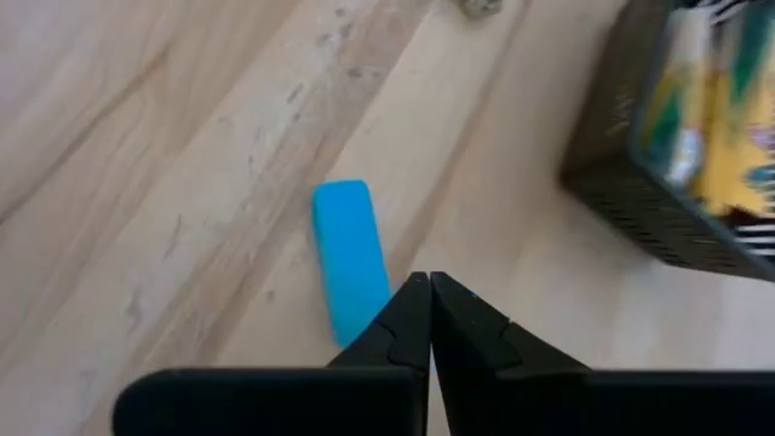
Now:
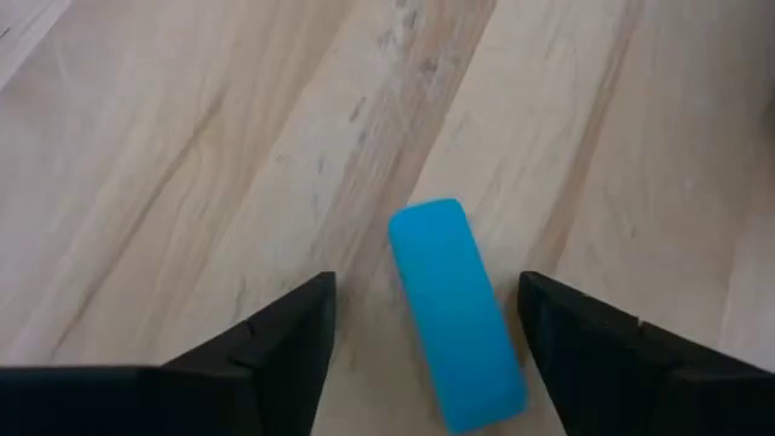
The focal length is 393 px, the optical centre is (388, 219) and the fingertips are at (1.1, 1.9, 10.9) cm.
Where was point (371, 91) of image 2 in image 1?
[307, 81]
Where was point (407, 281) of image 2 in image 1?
[322, 242]
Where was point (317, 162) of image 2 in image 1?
[255, 130]
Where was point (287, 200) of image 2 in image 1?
[226, 157]
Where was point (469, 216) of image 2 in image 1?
[372, 196]
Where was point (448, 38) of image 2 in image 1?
[372, 55]
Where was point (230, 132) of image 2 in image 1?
[175, 84]
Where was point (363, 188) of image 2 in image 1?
[293, 159]
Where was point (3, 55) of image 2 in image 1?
out of view
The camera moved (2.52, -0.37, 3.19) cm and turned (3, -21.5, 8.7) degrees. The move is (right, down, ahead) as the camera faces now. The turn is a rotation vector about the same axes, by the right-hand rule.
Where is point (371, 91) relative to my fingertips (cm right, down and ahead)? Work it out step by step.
In image 1: (307, 81)
Lens distortion: small
With the camera's turn undone = (307, 81) rotated by (-3, 21.5, -8.7) degrees = (438, 108)
Disparity in x = 438 - 371 = 67 px
Pixels from centre = 438 - 388 = 50 px
Depth = (focal length * move right - pixels from centre * move ahead) / disparity = (393 * 2.52 - 50 * 3.19) / 67 = (990.36 - 159.5) / 67 = 830.86 / 67 = 12.4 cm
Right of the camera = (x - centre x) * depth / focal length = (371 - 388) * 12.4 / 393 = -0.5 cm
Down from the camera = (y - centre y) * depth / focal length = (91 - 219) * 12.4 / 393 = -4.0 cm
From the fingertips = (right, down, depth) - fingertips = (-0.5, -4.0, 12.4) - (1.1, 1.9, 10.9) = (-1.6, -5.9, 1.5) cm
Between the fingers? no
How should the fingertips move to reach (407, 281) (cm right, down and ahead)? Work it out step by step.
In image 1: (322, 242)
Lens distortion: small
With the camera's turn undone = (322, 242) rotated by (-3, 21.5, -8.7) degrees = (477, 262)
Disparity in x = 477 - 407 = 70 px
Pixels from centre = 477 - 388 = 89 px
Depth = (focal length * move right - pixels from centre * move ahead) / disparity = (393 * 2.52 - 89 * 3.19) / 70 = (990.36 - 283.91) / 70 = 706.45 / 70 = 10.1 cm
Right of the camera = (x - centre x) * depth / focal length = (407 - 388) * 10.1 / 393 = 0.5 cm
Down from the camera = (y - centre y) * depth / focal length = (281 - 219) * 10.1 / 393 = 1.6 cm
From the fingertips = (right, down, depth) - fingertips = (0.5, 1.6, 10.1) - (1.1, 1.9, 10.9) = (-0.6, -0.3, -0.8) cm
Between the fingers? yes
